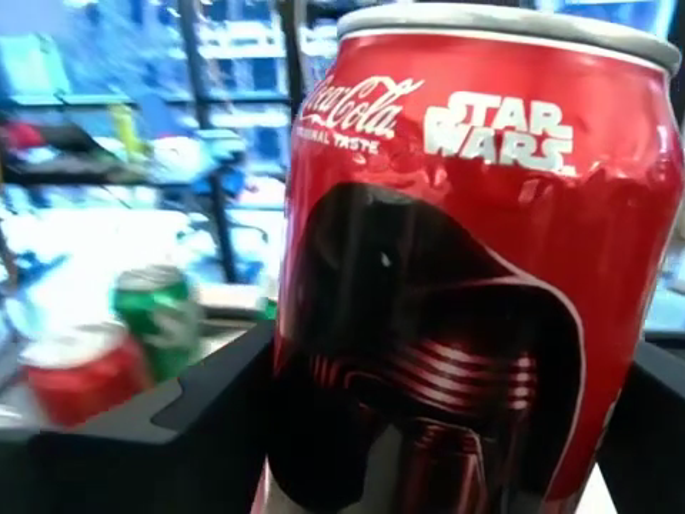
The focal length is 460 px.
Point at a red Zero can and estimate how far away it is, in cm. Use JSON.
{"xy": [488, 180], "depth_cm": 6.0}
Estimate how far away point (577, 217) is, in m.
0.060
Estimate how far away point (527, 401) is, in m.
0.066
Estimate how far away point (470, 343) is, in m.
0.064
